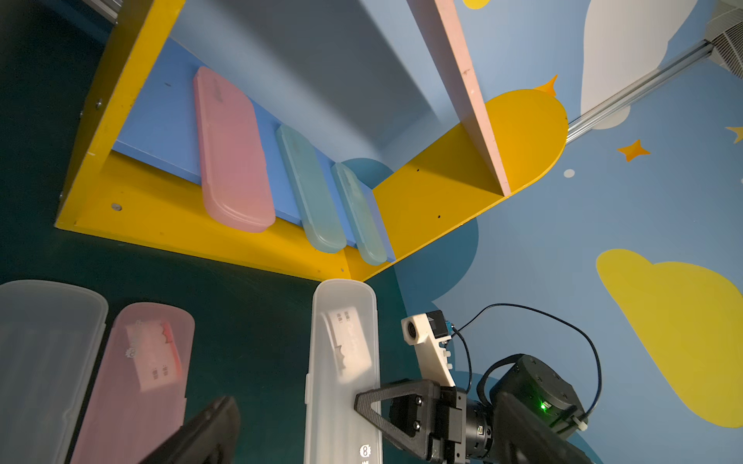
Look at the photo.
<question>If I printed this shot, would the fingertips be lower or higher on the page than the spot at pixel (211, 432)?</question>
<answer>higher</answer>
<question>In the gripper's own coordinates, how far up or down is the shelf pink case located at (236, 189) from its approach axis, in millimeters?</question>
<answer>20mm up</answer>
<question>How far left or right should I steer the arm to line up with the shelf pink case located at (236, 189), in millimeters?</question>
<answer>136mm left</answer>
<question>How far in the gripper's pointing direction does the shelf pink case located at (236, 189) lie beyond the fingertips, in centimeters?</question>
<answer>20.8cm</answer>
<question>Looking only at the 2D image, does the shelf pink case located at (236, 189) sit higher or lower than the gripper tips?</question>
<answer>higher</answer>
